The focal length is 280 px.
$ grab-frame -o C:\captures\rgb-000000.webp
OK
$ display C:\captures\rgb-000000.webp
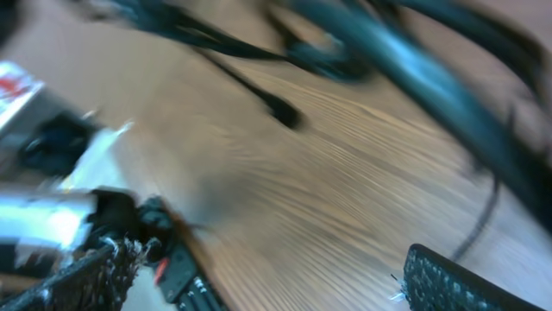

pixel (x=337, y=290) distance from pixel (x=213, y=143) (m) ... 0.39
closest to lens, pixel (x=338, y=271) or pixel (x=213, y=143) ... pixel (x=338, y=271)
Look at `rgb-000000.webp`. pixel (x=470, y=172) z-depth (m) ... 0.32
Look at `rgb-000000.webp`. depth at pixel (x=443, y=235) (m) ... 0.31
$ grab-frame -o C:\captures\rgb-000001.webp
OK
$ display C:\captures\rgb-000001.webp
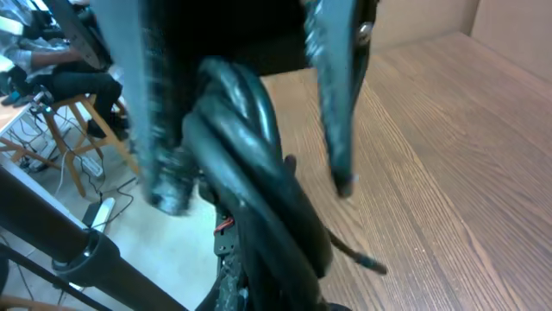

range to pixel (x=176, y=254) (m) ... 1.51
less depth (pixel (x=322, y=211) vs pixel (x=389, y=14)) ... pixel (x=322, y=211)
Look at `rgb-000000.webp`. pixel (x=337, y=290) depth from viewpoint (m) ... 0.33
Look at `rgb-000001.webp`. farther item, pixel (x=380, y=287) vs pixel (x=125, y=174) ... pixel (x=125, y=174)
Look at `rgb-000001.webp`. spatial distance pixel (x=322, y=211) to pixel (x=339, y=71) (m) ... 0.50
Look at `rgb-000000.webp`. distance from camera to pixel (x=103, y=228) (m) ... 0.36
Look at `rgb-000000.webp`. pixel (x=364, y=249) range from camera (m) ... 0.34
